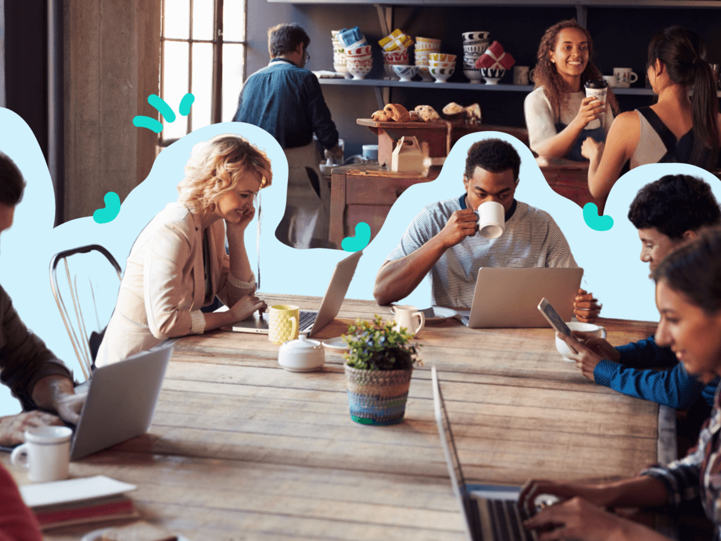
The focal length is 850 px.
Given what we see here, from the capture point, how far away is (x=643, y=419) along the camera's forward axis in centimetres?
161

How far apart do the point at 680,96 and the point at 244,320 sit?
79.7 inches

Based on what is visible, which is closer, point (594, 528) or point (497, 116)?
point (594, 528)

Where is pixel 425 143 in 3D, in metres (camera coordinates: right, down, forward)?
(0.31, -0.60, 4.05)

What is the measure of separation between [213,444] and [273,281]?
224 centimetres

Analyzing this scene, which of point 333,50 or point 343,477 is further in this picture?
point 333,50

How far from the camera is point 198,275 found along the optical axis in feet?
7.39

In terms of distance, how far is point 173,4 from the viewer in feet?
13.9

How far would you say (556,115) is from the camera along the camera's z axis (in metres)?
3.59

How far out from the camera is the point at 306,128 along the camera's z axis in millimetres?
4244

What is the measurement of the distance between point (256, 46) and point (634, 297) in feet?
9.74

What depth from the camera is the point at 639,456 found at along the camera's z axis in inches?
55.8

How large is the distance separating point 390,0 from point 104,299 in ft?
9.63

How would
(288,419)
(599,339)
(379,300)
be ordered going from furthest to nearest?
1. (379,300)
2. (599,339)
3. (288,419)

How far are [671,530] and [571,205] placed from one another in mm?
2452

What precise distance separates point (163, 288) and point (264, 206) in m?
1.82

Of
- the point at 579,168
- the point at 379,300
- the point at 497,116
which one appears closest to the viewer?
the point at 379,300

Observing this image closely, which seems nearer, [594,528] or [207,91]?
[594,528]

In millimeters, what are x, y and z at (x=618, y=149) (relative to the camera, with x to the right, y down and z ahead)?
(991, -466, 3307)

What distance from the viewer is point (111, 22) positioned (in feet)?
12.0

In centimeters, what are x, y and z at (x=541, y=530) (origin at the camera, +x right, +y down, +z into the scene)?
(24, 34, 112)

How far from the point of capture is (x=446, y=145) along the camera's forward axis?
425 centimetres

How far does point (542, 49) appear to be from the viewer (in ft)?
12.2
